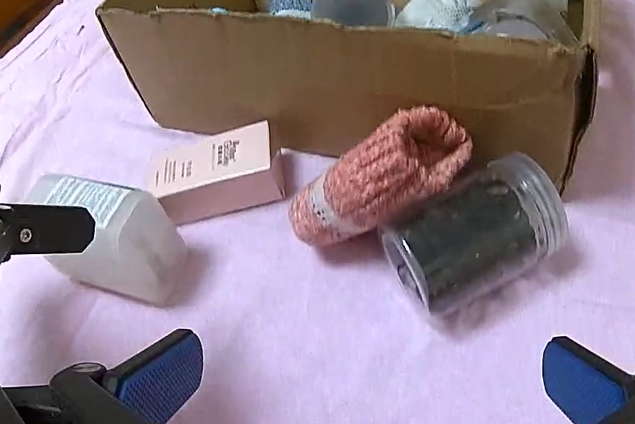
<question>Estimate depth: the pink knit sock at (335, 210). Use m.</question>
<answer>It's about 0.243m away.</answer>
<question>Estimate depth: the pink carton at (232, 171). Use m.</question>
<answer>It's about 0.292m away.</answer>
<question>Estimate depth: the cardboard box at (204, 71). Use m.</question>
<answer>It's about 0.295m away.</answer>
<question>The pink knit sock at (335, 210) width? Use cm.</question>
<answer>Looks like 3.5cm.</answer>
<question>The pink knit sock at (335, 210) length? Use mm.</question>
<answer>94mm.</answer>
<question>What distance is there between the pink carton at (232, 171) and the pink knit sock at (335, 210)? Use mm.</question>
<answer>Close to 82mm.</answer>
